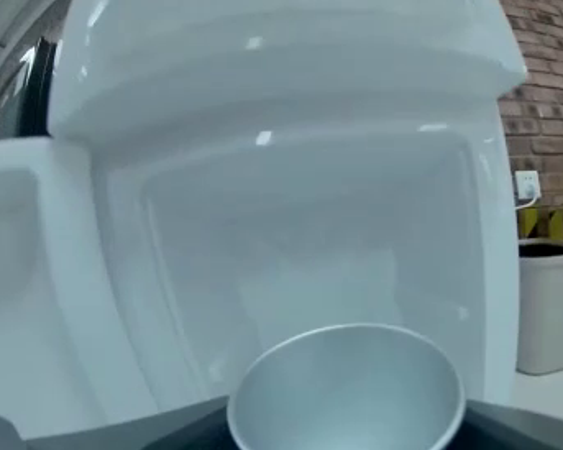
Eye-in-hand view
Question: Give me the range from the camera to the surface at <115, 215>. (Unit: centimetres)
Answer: 14.9

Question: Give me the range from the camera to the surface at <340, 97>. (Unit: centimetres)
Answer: 14.0

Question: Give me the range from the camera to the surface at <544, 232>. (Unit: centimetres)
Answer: 37.1

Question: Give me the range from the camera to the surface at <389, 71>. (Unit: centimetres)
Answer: 12.3

